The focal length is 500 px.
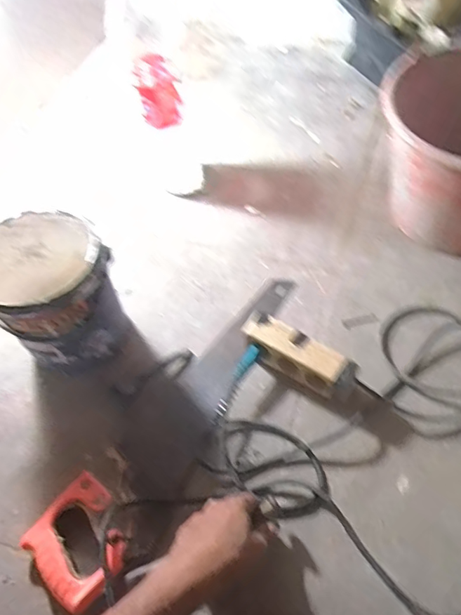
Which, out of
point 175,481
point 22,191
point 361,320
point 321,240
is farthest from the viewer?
point 22,191

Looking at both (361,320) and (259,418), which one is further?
(361,320)

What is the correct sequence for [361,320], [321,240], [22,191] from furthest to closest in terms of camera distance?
[22,191] > [321,240] > [361,320]

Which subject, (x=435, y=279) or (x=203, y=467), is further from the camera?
(x=435, y=279)

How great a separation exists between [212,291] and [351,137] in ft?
1.43

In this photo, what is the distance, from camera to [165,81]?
2.631 feet

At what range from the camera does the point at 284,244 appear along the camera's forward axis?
81.6cm

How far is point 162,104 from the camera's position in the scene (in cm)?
80.1

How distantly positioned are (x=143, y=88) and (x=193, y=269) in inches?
11.38

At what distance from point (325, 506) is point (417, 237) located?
0.45 m

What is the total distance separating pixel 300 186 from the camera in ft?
2.92

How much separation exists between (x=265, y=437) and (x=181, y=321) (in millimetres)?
226

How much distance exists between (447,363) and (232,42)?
3.059 feet

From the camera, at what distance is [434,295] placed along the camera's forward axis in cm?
72.9

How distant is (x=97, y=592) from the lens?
52.1 cm

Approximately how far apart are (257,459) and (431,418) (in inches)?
9.18

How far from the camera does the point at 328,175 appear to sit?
0.90m

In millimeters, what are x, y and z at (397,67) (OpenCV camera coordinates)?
(241, -340, 740)

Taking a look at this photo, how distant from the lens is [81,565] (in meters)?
0.56

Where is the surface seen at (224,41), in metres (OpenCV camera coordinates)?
(-0.011, -0.606, 1.222)

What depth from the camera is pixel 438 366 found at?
663 mm

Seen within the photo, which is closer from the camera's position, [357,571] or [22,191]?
[357,571]

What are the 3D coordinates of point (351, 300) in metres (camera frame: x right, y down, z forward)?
(0.181, -0.009, 0.739)
